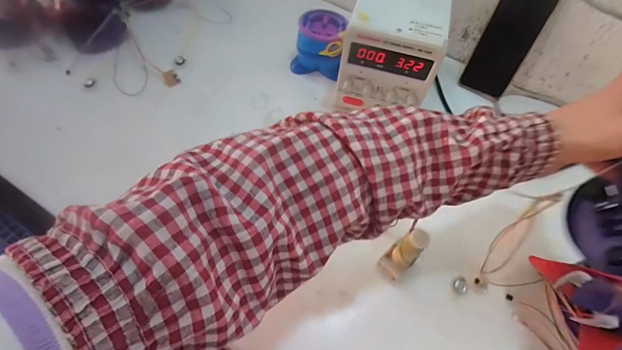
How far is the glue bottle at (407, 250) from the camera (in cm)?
38.6
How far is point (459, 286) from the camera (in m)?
0.412
